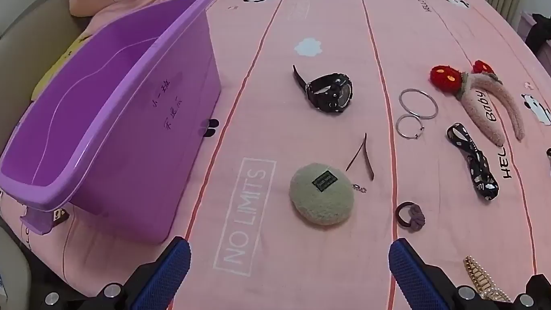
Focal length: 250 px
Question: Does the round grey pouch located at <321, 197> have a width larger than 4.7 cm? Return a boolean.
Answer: True

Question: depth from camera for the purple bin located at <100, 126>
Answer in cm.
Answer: 14.2 cm.

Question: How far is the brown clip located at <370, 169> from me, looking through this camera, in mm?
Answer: 317 mm.

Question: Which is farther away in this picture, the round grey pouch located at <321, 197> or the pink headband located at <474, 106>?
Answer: The pink headband.

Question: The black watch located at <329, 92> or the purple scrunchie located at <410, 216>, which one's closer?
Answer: The purple scrunchie.

